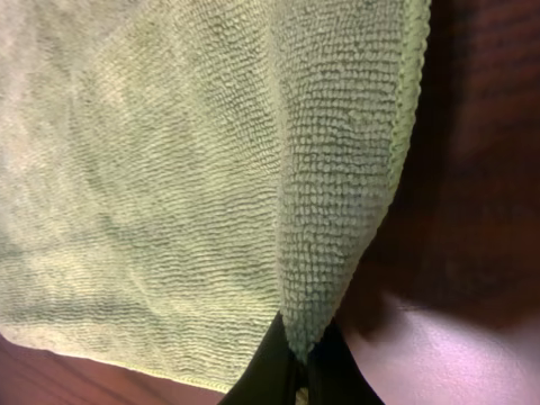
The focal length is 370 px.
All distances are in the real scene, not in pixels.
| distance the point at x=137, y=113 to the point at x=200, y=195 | 4.4 cm |
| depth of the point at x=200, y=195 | 13.7 cm |
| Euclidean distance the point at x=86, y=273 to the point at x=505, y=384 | 18.7 cm |
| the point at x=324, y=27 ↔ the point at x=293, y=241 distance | 5.2 cm |
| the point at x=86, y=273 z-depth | 19.5 cm |
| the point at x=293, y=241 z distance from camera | 8.8 cm |
